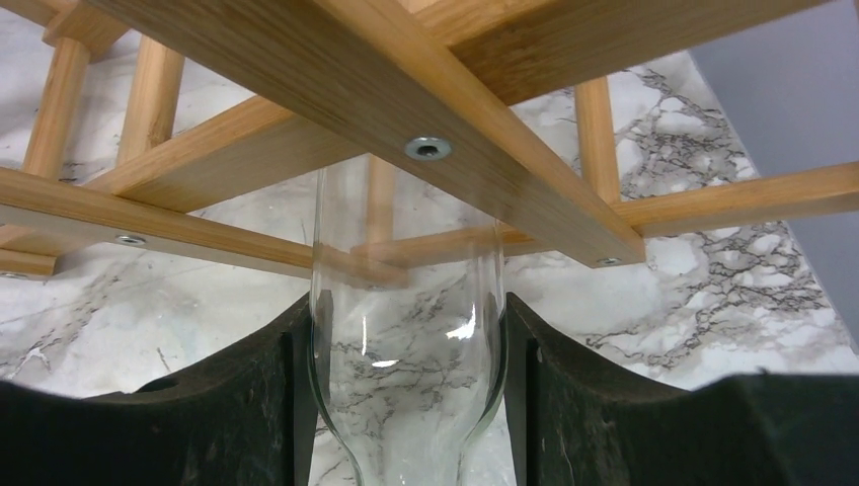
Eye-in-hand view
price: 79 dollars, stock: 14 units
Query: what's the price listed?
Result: the listed price is 79 dollars.
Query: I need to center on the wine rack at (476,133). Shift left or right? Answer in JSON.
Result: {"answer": "right"}
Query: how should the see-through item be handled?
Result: gently, without squeezing or knocking it
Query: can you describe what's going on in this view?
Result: a gripper with black, ridged fingers is at the bottom of the view, with a clear glass item between them. above it is a wooden frame made of bars and round dowels, joined with metal screws. it all sits over a white surface with grey marbling.
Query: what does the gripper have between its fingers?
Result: a clear glass item
